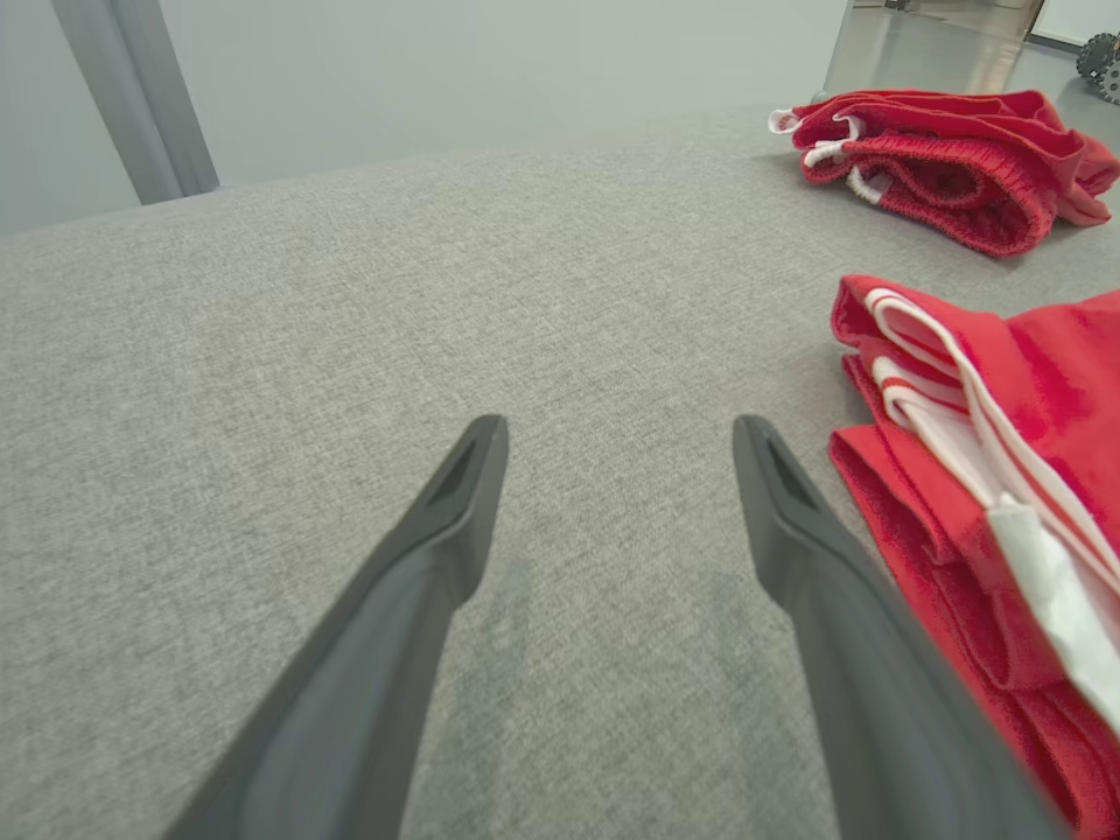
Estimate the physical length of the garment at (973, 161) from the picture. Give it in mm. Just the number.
166

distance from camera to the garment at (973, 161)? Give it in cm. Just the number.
25.4

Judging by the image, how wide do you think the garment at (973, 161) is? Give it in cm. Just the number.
6.5

